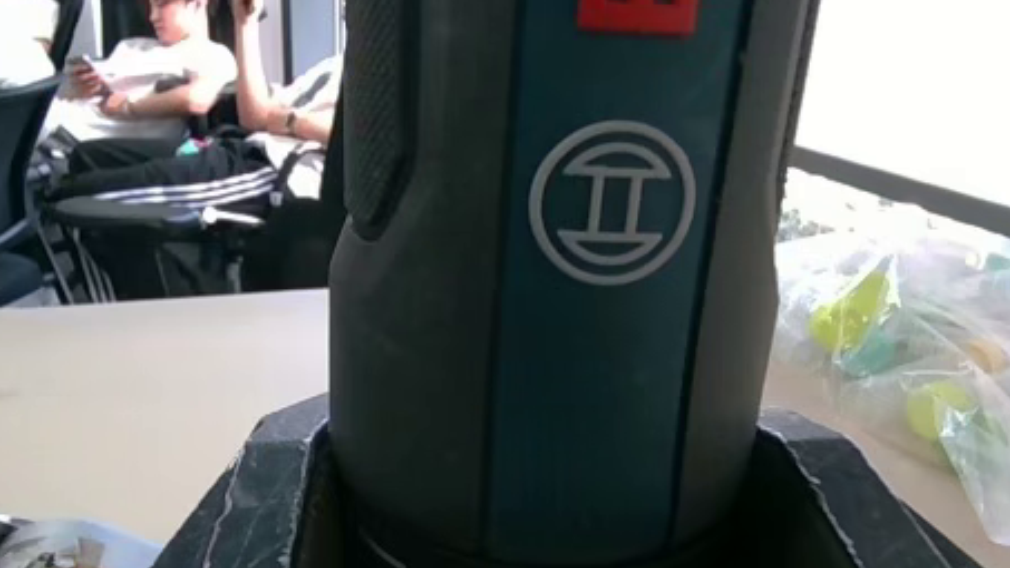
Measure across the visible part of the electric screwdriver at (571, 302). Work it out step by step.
Real size ≈ 3.5 cm
Edge pixels: (333, 292), (774, 311)
Apparent size = √((774 - 333)² + (311 - 292)²) = 441 px
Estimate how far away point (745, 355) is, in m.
0.068
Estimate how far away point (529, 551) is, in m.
0.068
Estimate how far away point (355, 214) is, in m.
0.067
